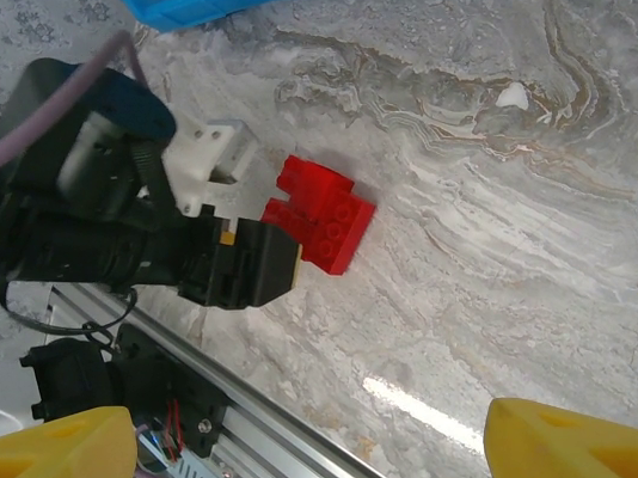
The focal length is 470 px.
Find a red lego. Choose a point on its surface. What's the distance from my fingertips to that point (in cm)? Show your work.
Where the fingertips would meet: pixel (309, 424), depth ~ 9.3 cm
Red lego: pixel (324, 218), depth ~ 37.7 cm
Ahead = object depth - fingertip depth = 37.7 - 9.3 = 28.4 cm
Right of the fingertips ~ 1.5 cm
Down from the fingertips ~ -5.9 cm
Straight-line distance = sqrt(ahead**2 + right**2 + down**2) = sqrt(28.4**2 + 1.5**2 + (-5.9)**2) = 29.0 cm
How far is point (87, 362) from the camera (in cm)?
42.8
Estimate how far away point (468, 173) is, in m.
0.331
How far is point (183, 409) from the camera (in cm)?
48.5
